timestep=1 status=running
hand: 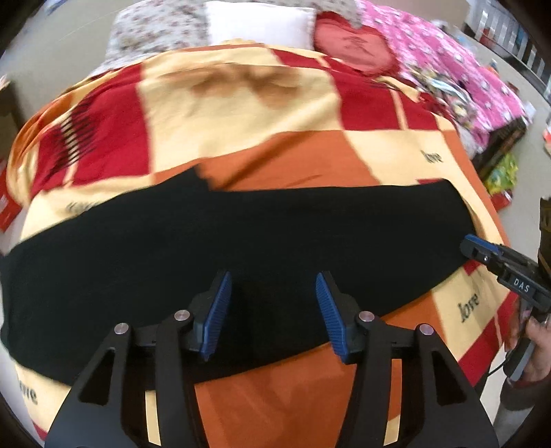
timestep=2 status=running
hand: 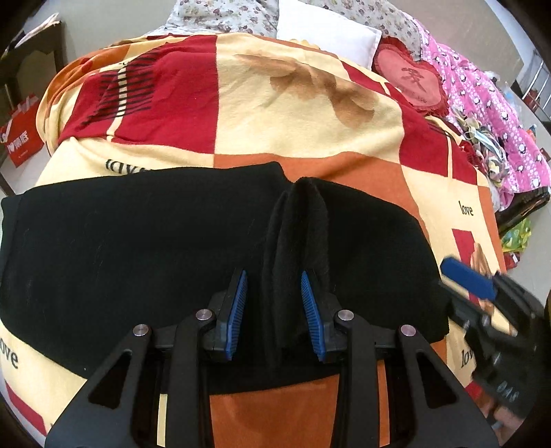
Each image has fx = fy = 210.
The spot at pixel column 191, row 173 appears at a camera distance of 15 cm.
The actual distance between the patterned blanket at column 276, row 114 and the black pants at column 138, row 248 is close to 19 cm.
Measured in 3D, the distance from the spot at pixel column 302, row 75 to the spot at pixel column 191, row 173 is 18 cm.
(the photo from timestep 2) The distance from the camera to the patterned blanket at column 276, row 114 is 21 cm.
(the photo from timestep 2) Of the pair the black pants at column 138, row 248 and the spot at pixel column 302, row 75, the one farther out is the spot at pixel column 302, row 75.
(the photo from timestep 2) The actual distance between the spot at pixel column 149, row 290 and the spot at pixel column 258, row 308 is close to 7 cm.
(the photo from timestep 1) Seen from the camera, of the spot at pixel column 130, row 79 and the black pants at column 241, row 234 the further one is the spot at pixel column 130, row 79.
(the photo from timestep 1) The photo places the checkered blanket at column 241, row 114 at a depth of 22 cm.
